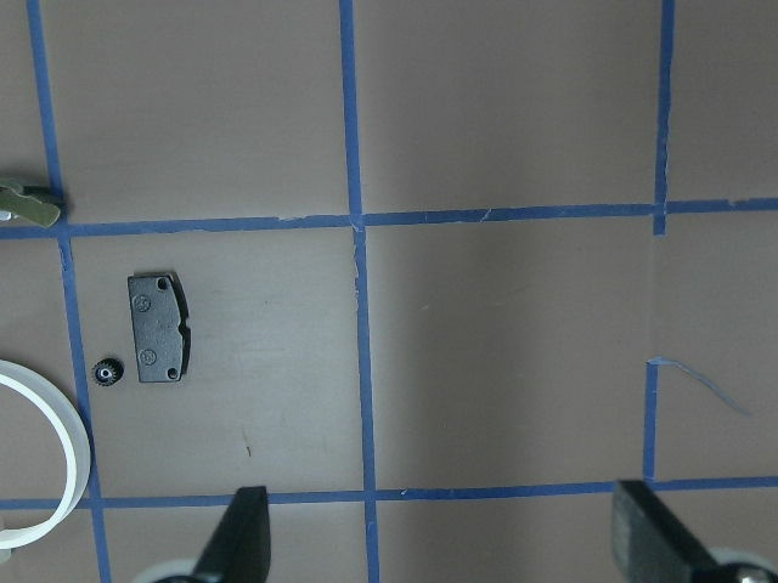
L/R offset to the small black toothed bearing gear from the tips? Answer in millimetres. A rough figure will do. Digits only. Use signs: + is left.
247
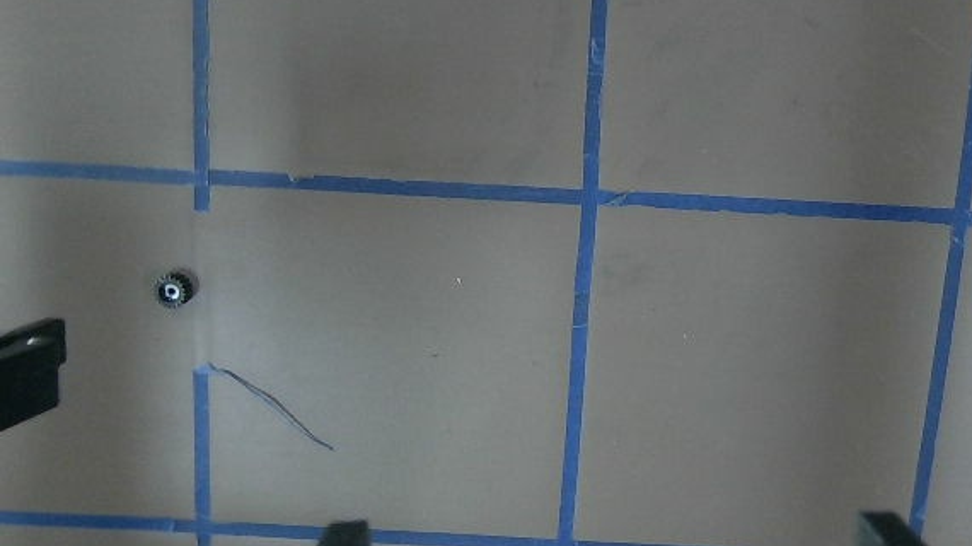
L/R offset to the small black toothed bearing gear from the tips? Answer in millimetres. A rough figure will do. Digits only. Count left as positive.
250
